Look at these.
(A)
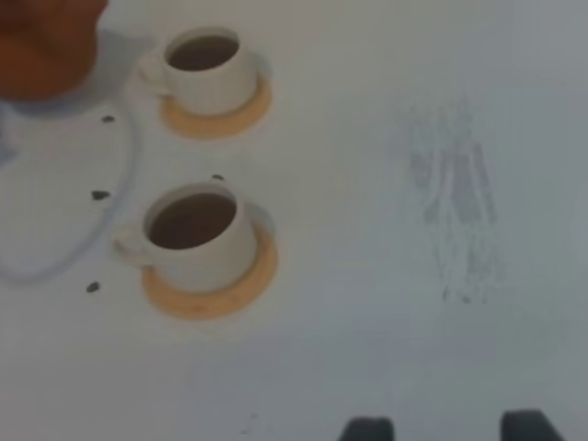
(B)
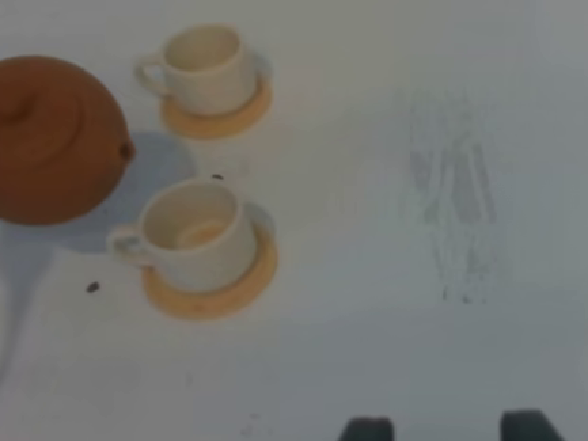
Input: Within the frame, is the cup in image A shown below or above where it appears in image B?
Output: Below.
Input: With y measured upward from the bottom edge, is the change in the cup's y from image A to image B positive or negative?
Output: Positive.
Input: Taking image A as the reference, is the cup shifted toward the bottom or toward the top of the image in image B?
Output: Toward the top.
